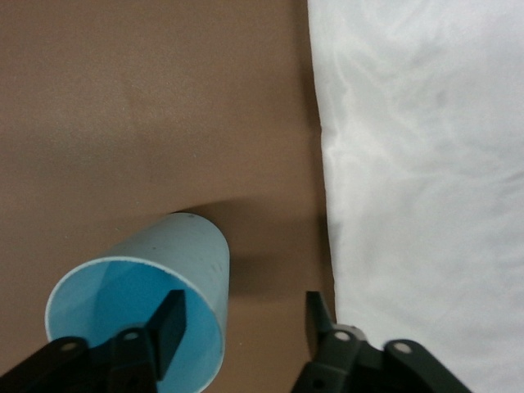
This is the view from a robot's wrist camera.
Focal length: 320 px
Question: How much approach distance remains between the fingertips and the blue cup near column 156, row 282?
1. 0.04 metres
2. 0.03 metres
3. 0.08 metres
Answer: 1

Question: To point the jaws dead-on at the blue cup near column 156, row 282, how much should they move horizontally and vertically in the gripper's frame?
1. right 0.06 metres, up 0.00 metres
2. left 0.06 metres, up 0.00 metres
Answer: 2

